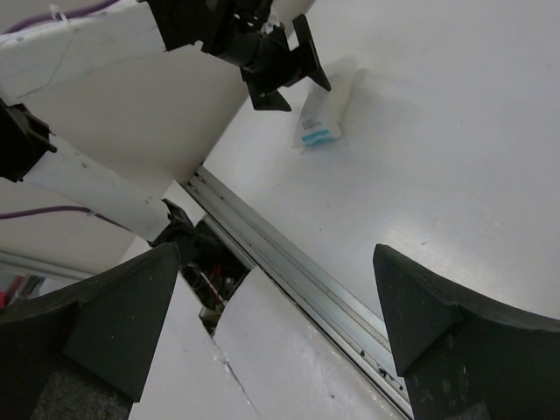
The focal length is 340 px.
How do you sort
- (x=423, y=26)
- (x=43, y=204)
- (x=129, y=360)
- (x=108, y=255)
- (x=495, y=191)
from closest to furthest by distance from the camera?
(x=129, y=360), (x=495, y=191), (x=423, y=26), (x=43, y=204), (x=108, y=255)

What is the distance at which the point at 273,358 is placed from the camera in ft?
1.620

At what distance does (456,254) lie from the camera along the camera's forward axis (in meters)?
0.404

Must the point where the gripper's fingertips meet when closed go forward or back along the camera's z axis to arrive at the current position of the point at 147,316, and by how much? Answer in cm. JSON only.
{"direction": "back", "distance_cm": 3.1}

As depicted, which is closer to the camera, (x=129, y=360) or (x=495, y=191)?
(x=129, y=360)

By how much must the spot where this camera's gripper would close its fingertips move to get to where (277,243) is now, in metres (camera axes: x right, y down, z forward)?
(-0.011, 0.042, 0.436)

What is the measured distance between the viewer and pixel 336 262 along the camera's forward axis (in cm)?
50.0

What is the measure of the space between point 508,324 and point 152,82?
2.626 feet

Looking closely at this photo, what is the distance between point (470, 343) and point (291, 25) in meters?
0.921

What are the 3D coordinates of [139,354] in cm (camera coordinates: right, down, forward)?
(-4.8, 4.8, 11.1)

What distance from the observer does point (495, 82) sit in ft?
1.498

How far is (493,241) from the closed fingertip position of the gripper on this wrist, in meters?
0.337

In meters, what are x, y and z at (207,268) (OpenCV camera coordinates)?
(-0.146, 0.111, 0.629)

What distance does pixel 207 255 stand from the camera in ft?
2.021

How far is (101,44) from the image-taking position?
0.366 metres

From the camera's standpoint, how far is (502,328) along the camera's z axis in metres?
0.060

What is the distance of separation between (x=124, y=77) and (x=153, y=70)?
0.061 meters

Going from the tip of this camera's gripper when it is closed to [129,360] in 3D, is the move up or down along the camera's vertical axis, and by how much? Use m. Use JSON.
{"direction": "down", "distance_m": 0.028}

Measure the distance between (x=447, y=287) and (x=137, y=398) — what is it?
10.3 centimetres

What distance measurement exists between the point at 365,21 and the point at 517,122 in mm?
383

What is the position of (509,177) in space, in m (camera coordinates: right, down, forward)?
(0.262, -0.036, 0.401)

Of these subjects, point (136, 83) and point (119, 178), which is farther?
point (136, 83)

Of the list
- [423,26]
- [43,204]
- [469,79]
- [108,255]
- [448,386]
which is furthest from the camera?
[108,255]

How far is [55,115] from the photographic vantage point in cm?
65.2

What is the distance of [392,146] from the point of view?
51.7cm

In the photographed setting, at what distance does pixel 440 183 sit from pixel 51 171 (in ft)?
1.593

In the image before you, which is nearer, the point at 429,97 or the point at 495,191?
the point at 495,191
